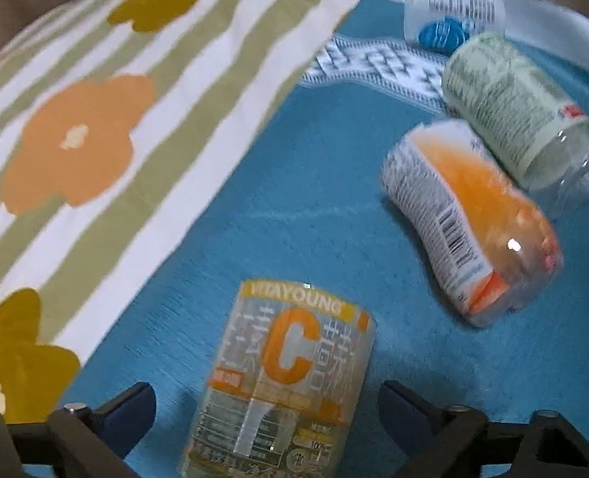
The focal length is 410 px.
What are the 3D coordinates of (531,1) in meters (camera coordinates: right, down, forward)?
(0.200, -0.207, 0.255)

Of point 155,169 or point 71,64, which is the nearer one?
point 155,169

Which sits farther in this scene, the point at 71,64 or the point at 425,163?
the point at 71,64

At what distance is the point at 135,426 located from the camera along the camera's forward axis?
11.5 cm

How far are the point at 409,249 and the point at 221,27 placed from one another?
569mm

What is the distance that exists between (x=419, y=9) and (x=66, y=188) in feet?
1.580

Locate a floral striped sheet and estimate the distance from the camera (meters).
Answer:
[58,137], 0.547 meters

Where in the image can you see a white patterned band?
(382, 64)

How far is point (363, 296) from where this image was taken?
19.5 centimetres

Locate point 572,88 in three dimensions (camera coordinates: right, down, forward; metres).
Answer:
(0.233, -0.135, 0.265)

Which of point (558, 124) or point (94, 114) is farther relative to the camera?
point (94, 114)

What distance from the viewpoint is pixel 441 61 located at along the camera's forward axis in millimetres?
280

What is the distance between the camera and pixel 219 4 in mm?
641

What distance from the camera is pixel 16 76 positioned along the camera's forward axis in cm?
65.9

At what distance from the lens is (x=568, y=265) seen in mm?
194

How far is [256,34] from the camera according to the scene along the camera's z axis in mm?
564

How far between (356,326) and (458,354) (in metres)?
0.082

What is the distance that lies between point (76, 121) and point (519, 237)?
627 millimetres

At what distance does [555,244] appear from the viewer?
146 mm
